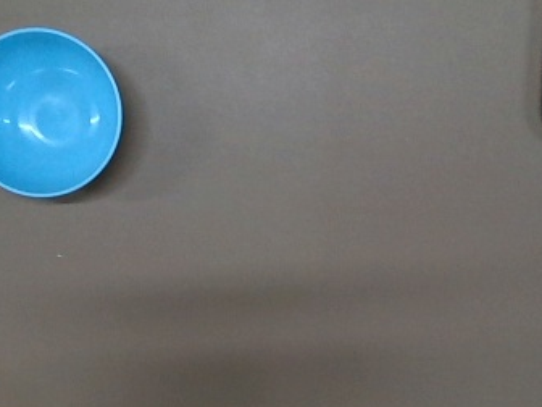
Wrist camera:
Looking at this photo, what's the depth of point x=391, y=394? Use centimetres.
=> about 57.4cm
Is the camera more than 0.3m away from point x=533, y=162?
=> yes
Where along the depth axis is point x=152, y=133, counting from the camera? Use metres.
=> about 0.551m
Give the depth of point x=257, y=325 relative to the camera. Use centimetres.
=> about 56.7cm
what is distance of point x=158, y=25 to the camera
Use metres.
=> about 0.544m
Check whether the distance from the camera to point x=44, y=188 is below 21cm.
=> no
